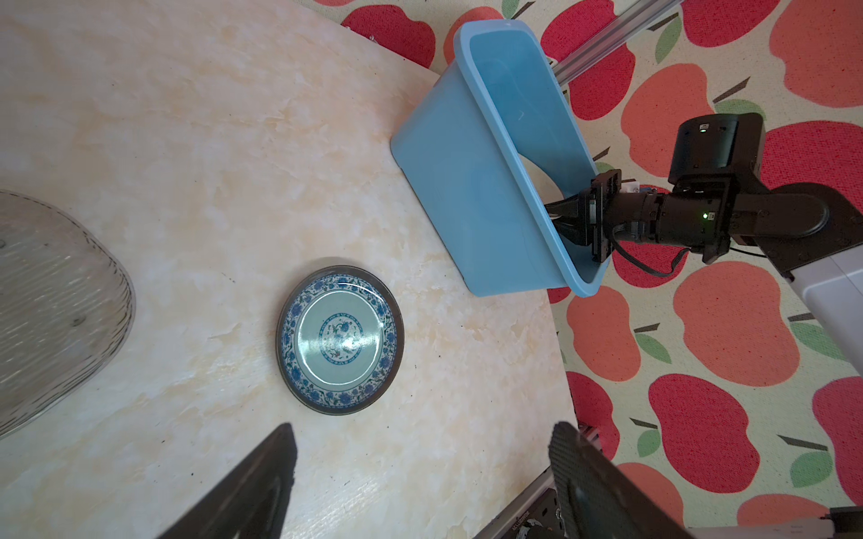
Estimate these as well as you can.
the small blue-patterned plate at (340, 335) physical width = 14.6 cm.
measured distance the small blue-patterned plate at (340, 335) to the blue bin at (492, 113) = 28.4 cm.
the small blue-patterned plate at (340, 335) distance to camera = 34.6 cm.
range to the blue bin at (492, 113) = 32.0 cm.
